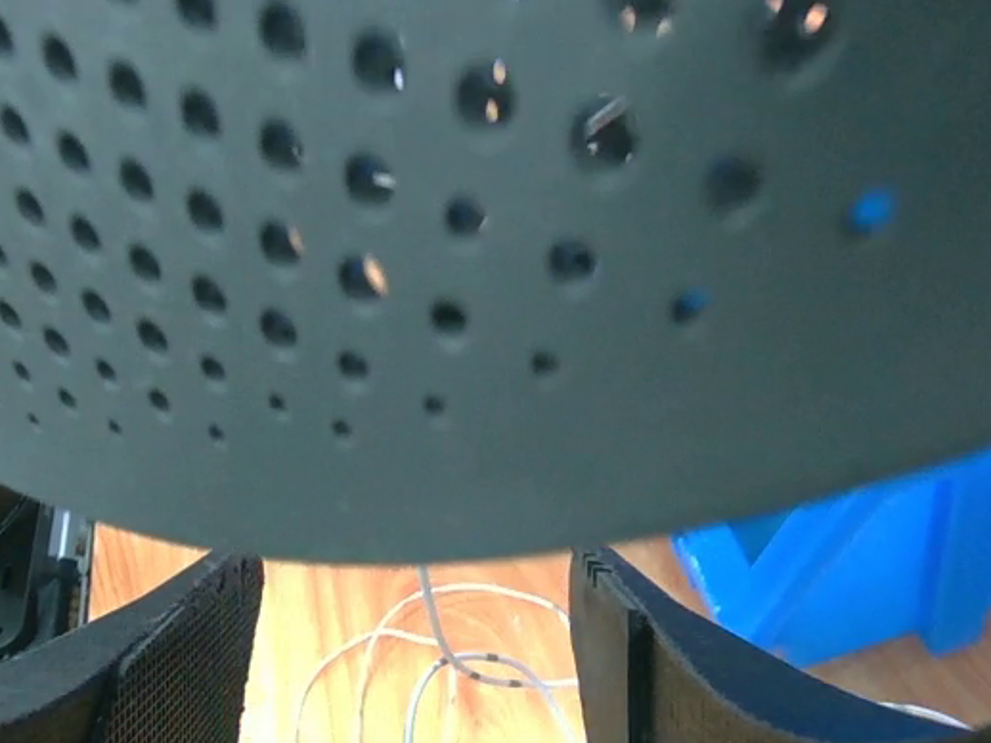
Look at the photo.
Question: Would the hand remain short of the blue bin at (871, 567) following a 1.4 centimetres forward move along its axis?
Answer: Yep.

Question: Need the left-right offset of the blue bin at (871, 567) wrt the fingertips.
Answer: Right 4.6 inches.

